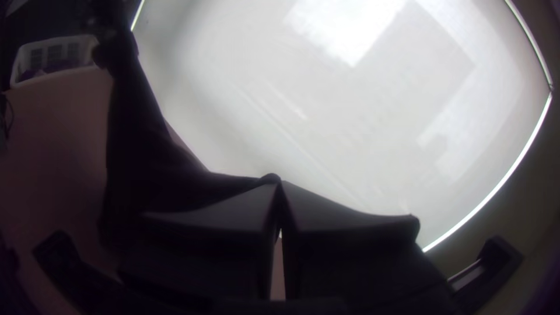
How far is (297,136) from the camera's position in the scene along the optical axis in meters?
0.62

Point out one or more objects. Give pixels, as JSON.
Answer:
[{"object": "white basket", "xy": [56, 58]}, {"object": "dark cloth", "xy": [146, 158]}]

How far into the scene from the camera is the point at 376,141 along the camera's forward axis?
0.53 m

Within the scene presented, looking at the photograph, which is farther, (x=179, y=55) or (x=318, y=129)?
(x=179, y=55)

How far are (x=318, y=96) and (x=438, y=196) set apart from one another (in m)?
0.52

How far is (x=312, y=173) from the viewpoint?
63.2 centimetres

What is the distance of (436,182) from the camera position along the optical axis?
0.48 meters

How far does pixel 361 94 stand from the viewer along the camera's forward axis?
518 millimetres

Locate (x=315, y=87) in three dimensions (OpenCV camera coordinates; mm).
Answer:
(102, -133, 562)

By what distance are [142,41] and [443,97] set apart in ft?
4.33

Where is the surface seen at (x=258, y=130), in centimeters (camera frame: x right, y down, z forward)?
(-7.3, -0.9, 66.5)

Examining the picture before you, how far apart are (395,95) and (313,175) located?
13.88 inches

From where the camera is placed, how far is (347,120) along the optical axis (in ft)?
1.81

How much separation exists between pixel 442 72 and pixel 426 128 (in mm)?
170

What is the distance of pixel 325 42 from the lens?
0.52 meters

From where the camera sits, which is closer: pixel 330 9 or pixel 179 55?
pixel 330 9

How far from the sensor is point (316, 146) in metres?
0.60

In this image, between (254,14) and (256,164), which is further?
(256,164)
